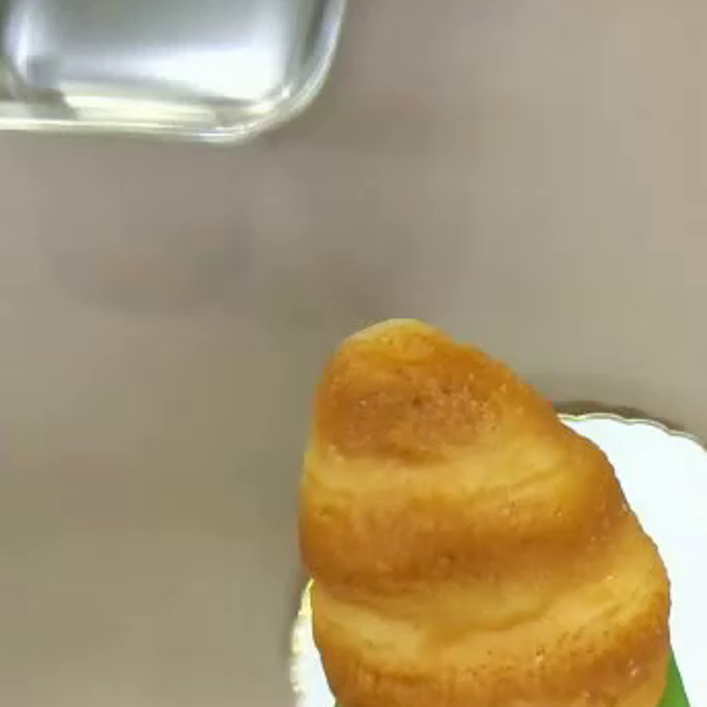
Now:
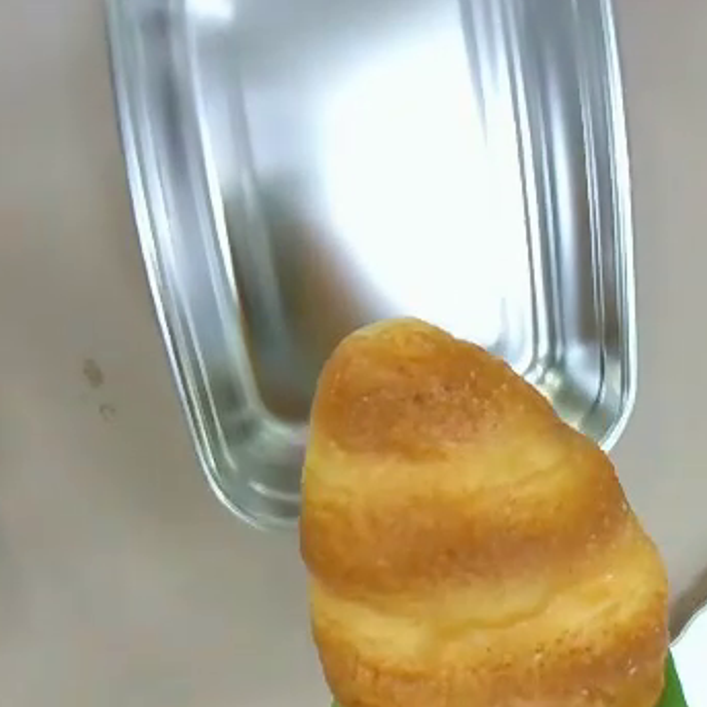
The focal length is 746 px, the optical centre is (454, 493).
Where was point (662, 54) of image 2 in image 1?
out of view
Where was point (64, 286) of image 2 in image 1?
out of view
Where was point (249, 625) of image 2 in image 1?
out of view
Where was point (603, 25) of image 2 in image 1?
out of view
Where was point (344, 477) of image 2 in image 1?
moved
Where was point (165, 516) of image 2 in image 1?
out of view
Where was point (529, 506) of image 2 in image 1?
moved
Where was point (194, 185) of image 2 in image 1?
out of view
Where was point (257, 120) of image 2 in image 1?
out of view
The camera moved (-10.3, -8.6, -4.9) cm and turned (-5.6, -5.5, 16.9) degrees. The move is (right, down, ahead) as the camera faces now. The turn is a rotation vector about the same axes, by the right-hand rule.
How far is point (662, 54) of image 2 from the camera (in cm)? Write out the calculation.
In image 1: out of view, so can't triangulate
Estimated depth: about 22.3 cm
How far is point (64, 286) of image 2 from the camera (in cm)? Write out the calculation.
In image 1: out of view, so can't triangulate
Estimated depth: about 21.7 cm
